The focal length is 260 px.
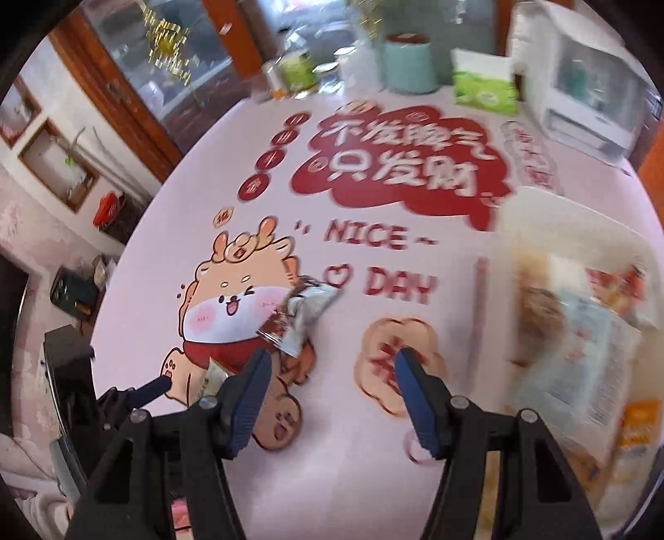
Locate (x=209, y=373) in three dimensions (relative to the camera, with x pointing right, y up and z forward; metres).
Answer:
(-0.131, -0.093, 0.236)

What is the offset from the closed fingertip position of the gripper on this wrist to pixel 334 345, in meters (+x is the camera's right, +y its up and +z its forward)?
(0.000, -0.021, 0.110)

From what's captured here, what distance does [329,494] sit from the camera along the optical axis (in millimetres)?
179

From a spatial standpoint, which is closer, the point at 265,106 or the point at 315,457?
the point at 315,457

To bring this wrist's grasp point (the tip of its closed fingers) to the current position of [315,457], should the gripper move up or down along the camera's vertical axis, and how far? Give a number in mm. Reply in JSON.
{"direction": "down", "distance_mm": 123}

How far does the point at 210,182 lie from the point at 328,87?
14.06 inches

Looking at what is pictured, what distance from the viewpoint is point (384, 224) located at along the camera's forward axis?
282 millimetres

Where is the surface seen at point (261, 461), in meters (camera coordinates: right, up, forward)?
(-0.072, -0.177, 0.204)

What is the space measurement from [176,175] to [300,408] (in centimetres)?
56.2

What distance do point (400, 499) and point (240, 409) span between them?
0.198 meters

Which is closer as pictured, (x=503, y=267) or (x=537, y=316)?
(x=537, y=316)

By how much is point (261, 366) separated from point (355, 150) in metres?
0.352

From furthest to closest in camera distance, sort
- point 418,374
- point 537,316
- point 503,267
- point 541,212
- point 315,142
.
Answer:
point 315,142, point 503,267, point 541,212, point 537,316, point 418,374

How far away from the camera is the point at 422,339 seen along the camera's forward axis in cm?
22.2

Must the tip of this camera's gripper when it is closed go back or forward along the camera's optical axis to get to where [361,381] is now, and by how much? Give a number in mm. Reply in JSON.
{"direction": "forward", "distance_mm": 90}

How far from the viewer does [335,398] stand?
218 mm

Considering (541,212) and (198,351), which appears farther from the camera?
(198,351)

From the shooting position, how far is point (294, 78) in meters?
0.439

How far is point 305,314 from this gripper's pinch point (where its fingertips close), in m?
0.113

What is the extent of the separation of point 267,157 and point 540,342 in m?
0.462

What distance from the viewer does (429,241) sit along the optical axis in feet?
0.856

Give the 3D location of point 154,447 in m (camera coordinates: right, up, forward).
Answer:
(-0.059, -0.053, 0.055)

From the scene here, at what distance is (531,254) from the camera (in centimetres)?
19.4

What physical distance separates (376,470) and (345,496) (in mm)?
41

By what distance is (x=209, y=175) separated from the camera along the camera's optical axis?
0.421 m

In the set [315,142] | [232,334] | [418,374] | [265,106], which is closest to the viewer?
[418,374]

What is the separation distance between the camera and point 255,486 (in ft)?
0.633
